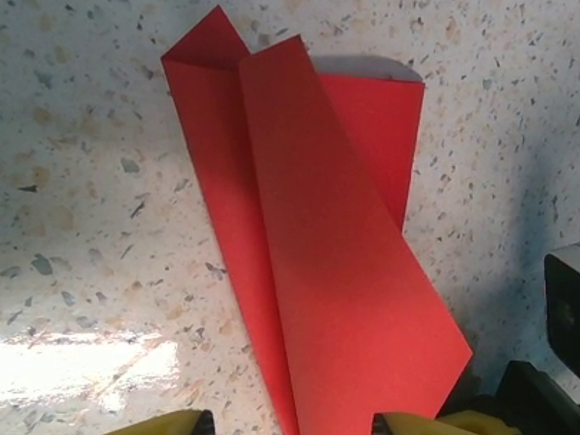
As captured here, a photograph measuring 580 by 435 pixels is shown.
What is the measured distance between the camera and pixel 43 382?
0.390ft

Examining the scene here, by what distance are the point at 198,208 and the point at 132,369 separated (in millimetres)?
42

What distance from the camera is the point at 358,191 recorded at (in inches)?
5.15

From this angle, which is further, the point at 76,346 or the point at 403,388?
the point at 403,388

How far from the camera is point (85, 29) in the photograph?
10.3 centimetres

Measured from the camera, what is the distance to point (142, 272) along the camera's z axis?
0.125 metres

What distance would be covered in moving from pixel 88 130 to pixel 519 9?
13.6cm

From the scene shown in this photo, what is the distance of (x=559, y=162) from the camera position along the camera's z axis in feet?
0.703

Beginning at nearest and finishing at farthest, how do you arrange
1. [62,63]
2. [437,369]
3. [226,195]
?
[62,63] < [226,195] < [437,369]

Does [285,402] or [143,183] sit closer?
[143,183]

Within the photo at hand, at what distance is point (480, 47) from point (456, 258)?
7.0 cm

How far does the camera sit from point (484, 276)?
0.209 m

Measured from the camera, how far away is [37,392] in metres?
0.119

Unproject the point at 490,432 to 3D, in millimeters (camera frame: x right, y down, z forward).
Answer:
(67, 72, 184)

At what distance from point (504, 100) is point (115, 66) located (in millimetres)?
128

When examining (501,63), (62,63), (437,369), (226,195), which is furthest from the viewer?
(501,63)

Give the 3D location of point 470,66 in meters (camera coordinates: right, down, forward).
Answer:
(0.054, -0.045, 0.168)

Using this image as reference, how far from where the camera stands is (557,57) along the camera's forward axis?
193 mm

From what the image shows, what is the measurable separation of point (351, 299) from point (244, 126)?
0.050m

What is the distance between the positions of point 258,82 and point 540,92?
0.388 feet

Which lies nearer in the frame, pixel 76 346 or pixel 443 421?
pixel 76 346

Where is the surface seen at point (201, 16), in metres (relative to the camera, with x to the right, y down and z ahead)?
(-0.018, -0.041, 0.115)

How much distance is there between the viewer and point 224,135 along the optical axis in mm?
124
